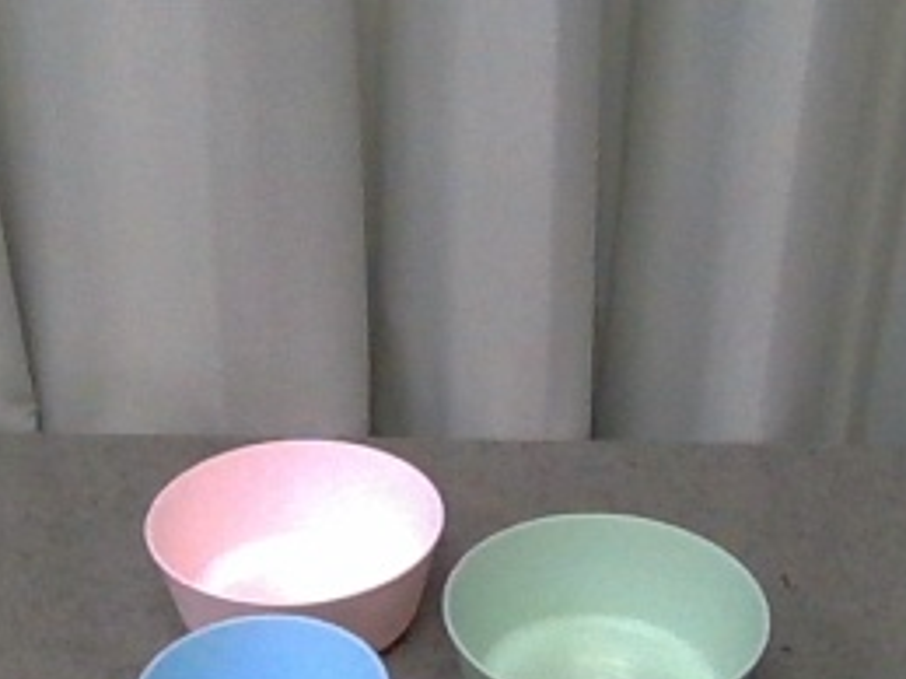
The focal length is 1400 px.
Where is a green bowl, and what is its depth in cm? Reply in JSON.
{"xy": [610, 635], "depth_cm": 56.0}
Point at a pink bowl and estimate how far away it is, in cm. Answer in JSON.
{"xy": [320, 530], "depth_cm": 61.6}
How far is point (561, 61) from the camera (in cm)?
61.3
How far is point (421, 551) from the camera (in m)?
0.54
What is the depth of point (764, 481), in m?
0.68
